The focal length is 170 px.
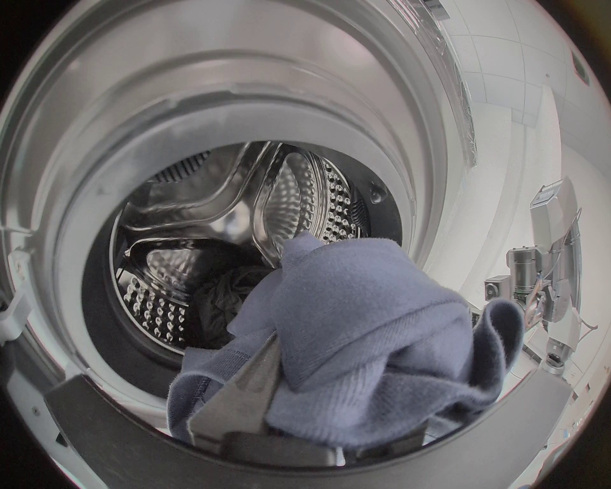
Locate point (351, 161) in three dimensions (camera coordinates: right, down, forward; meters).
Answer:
(0.026, -0.050, 0.092)

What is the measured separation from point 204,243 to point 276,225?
176 millimetres

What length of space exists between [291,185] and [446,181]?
0.324m

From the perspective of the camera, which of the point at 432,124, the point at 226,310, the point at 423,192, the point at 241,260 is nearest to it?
the point at 432,124

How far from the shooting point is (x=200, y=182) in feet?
0.915

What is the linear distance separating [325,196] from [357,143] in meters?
0.339

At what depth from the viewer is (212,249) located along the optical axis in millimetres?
338

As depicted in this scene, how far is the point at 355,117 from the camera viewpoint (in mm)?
84

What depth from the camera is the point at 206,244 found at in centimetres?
32.8

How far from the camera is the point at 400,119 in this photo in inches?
3.96

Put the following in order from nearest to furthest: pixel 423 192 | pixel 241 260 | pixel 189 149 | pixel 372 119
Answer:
pixel 189 149 < pixel 372 119 < pixel 423 192 < pixel 241 260

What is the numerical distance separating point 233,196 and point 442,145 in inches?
13.96

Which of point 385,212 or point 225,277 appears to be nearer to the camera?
point 385,212

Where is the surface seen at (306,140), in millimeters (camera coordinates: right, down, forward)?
(0, -50, 72)

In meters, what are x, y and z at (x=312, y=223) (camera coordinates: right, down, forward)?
(0.016, -0.057, 0.450)

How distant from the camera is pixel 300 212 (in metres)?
0.435

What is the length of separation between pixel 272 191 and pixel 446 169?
13.17 inches

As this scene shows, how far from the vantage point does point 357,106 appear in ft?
0.271

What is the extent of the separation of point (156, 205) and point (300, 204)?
333mm

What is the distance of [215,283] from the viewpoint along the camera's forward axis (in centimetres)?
31.4

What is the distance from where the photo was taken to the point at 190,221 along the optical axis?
0.294m

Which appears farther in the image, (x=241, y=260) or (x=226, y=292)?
(x=241, y=260)

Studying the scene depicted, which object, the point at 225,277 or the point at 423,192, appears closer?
the point at 423,192
